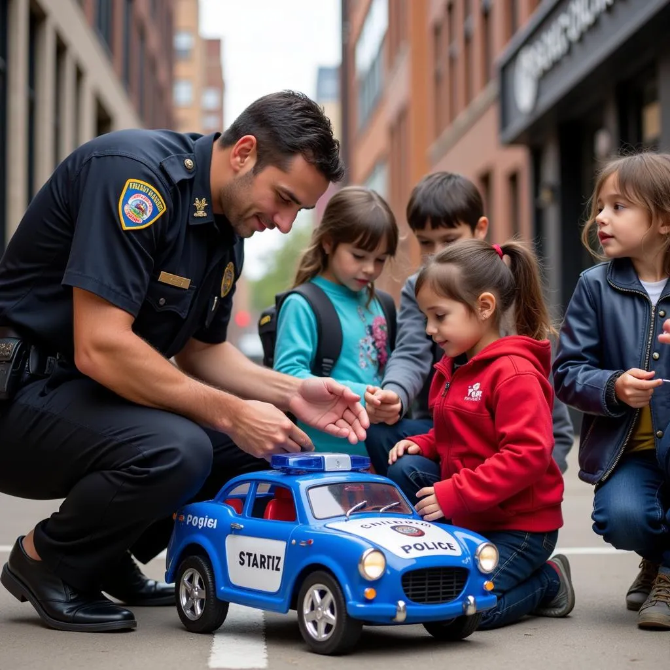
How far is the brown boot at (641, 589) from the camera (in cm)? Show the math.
Edges: (652, 562), (630, 610)
True size ~ 21.0 cm
Size in the image = sqrt((652 - 630)**2 + (610 - 562)**2) = 53 px
Focal length ~ 1210 px
Distance from the camera = focal length * true size / size in the image = 1210 * 21.0 / 53 = 479.4 cm
